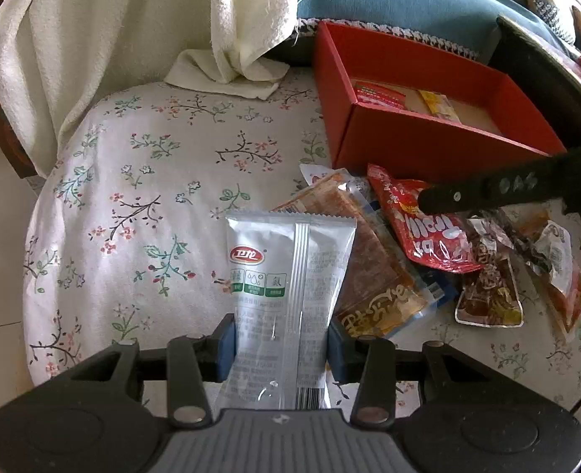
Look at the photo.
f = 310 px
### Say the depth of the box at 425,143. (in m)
~0.225 m.

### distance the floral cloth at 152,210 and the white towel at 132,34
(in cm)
~21.2 cm.

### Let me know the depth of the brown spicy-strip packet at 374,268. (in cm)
~19.0 cm.

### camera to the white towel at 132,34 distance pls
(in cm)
~25.0 cm.

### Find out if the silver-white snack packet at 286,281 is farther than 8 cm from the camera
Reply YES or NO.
YES.

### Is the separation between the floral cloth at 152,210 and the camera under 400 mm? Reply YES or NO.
YES.

